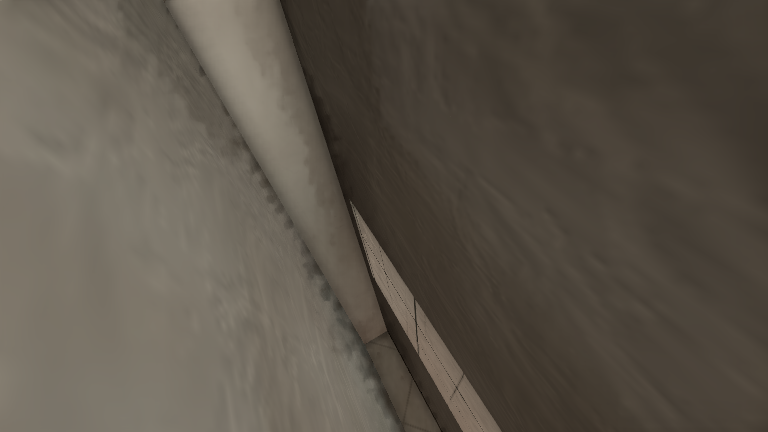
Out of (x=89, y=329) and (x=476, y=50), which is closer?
(x=89, y=329)

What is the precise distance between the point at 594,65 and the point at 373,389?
2.712ft

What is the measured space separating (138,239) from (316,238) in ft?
2.664

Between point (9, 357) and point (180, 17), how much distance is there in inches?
21.66

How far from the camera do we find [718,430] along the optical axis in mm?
115

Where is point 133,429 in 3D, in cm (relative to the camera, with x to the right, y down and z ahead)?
(-5.4, 4.6, 6.0)

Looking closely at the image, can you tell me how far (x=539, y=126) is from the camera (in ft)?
0.417

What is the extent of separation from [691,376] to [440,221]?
18.4 cm

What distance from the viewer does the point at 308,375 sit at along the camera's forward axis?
8.27 inches

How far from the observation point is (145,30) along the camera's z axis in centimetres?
22.9

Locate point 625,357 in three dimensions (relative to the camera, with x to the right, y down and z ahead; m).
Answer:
(0.121, 0.071, 0.141)

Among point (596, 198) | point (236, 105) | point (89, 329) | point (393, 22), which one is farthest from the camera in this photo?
point (236, 105)

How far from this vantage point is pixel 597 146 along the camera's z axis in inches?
4.25

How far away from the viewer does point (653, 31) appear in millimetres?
80

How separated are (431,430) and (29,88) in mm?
1809

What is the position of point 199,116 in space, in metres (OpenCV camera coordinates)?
(-0.177, -0.096, 0.271)

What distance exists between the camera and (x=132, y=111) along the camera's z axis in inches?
5.27

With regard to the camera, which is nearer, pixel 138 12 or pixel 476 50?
pixel 476 50

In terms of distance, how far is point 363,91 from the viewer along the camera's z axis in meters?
0.305

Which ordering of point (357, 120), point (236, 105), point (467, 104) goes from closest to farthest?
point (467, 104) < point (357, 120) < point (236, 105)

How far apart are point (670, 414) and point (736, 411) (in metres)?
0.034

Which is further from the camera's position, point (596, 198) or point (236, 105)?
point (236, 105)

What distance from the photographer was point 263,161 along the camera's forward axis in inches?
25.02
